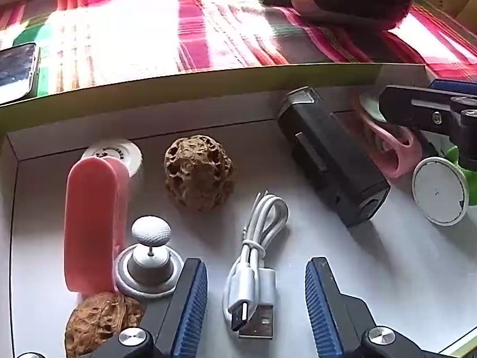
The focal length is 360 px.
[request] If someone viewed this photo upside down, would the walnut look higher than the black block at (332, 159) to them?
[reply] Yes
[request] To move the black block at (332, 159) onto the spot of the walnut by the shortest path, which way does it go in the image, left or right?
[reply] Left
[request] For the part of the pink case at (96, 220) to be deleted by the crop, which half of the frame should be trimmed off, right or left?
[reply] Left
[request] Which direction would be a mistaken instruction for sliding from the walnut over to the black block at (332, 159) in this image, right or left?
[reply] Left
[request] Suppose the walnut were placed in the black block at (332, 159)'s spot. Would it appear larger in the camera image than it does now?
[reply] No
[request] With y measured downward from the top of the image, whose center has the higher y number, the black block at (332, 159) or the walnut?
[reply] The walnut
